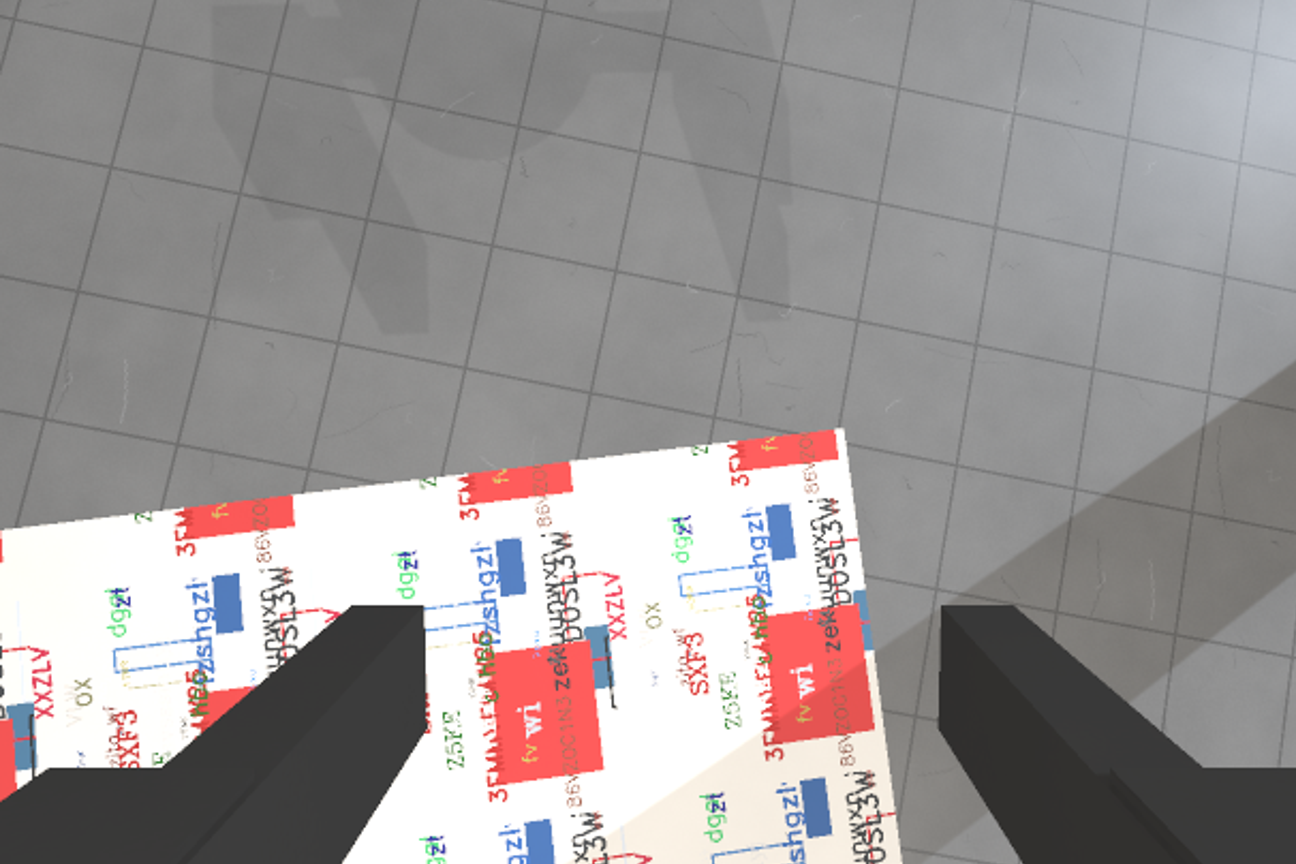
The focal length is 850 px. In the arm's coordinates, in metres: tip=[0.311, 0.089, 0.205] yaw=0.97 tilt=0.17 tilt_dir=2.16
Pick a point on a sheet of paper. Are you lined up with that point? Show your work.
Sheet of paper: at (563, 668)
Where the gripper would land: (658, 569)
Error right in the image ≈ -0.031 m
Error up in the image ≈ -0.032 m
Image right, in the arm's axes = (cos(yaw), sin(yaw)) = (cos(0.97), sin(0.97)) = (0.565, 0.825)
Image up, in the arm's axes = (-sin(yaw), cos(yaw)) = (-0.825, 0.565)
Move = error right × image right + error up × image up = -0.031 × (0.565, 0.825) + (-0.032) × (-0.825, 0.565) = (0.009, -0.044) m
Goal = tip + move = (0.311, 0.089) + (0.009, -0.044) = (0.320, 0.045) m
Length of the move = √(0.009² + (-0.044)²) = 0.045 m
Lined up (within 0.02 m)? 0.045 ≥ 0.02, so no
